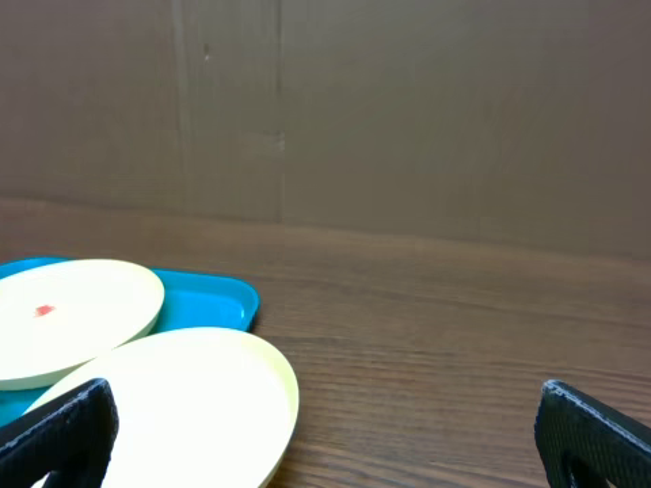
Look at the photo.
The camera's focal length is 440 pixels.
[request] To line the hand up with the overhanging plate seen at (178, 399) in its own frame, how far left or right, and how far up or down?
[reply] Left 4.3 inches / down 6.7 inches
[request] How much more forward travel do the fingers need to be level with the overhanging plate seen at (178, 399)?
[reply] 7.0 inches
